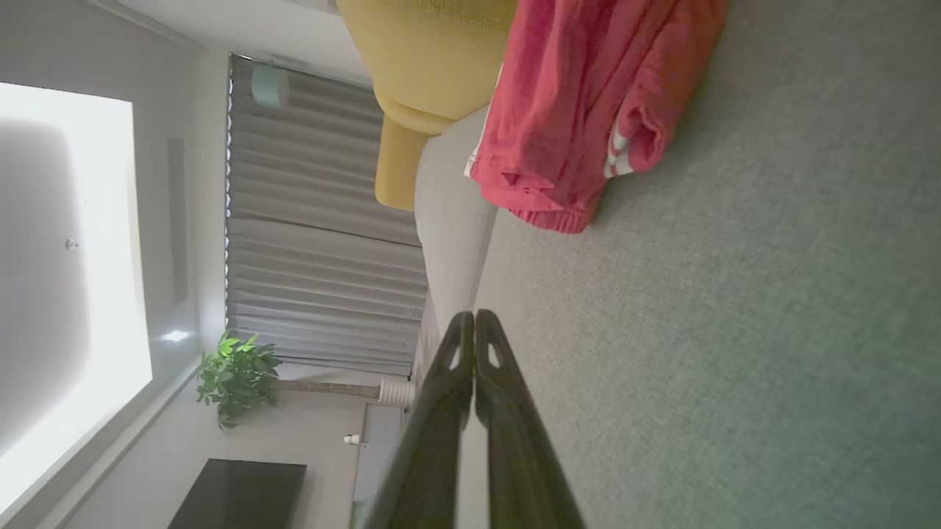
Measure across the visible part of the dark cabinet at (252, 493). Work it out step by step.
Actual size ≈ 76.1 cm
Endpoints: (188, 493), (300, 493)
Size in the image = 300 - 188 = 112 px
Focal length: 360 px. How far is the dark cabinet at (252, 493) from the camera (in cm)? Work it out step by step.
Distance = focal length * actual size / size in the image = 360 * 76.1 / 112 = 244.6 cm
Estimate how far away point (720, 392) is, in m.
0.129
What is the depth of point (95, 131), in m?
2.101
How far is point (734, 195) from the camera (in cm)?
13.2
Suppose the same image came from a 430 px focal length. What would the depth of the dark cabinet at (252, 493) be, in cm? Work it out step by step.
Distance = focal length * actual size / size in the image = 430 * 76.1 / 112 = 292.2 cm
